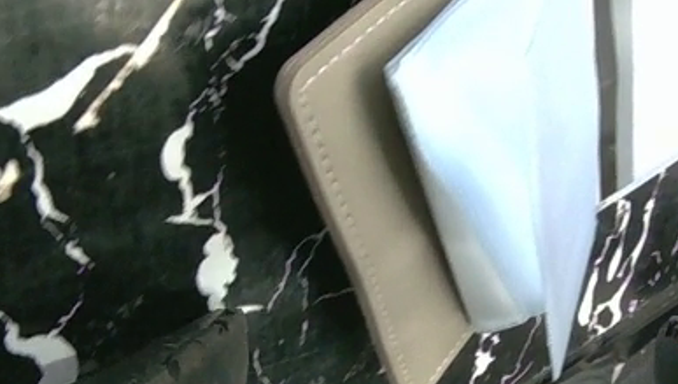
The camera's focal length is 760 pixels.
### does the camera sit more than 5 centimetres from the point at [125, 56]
Yes.

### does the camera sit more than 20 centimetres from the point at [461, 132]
No.

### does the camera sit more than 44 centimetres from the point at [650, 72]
No.

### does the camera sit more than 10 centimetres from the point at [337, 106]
Yes.

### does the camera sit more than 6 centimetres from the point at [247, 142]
Yes.

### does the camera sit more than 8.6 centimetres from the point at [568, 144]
Yes.

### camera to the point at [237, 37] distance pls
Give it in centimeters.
Roughly 13.4 centimetres from the viewpoint.

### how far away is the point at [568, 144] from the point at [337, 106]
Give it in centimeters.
That's roughly 6.1 centimetres.

